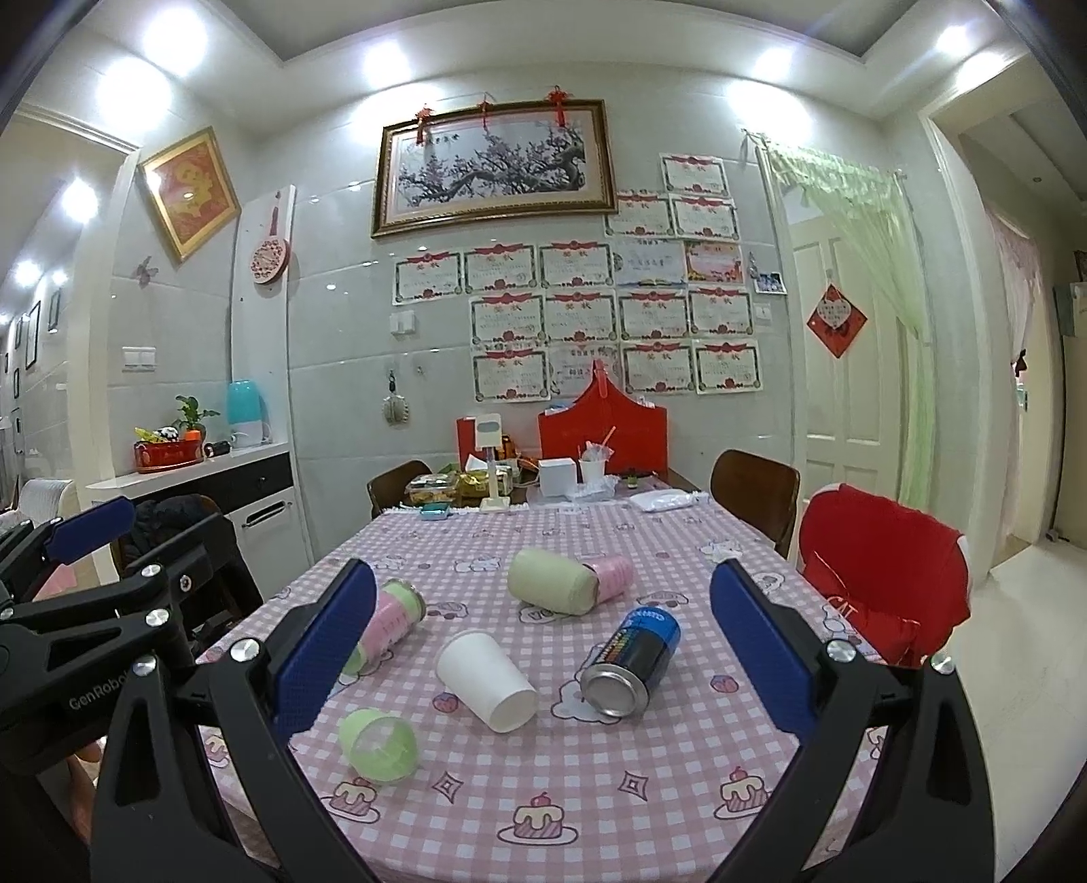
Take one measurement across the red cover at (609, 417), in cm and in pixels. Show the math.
Real size ≈ 41.0 cm
Edge pixels: (539, 417), (666, 417)
Apparent size = 666 - 539 = 127 px
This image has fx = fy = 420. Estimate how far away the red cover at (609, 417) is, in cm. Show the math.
Distance from the camera = focal length × real size / apparent size = 420 × 41.0 / 127 = 135.6 cm
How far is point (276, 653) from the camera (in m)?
0.065
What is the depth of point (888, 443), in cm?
168.0
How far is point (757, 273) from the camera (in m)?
1.409
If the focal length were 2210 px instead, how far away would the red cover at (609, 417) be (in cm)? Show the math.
Distance from the camera = focal length × real size / apparent size = 2210 × 41.0 / 127 = 713.5 cm
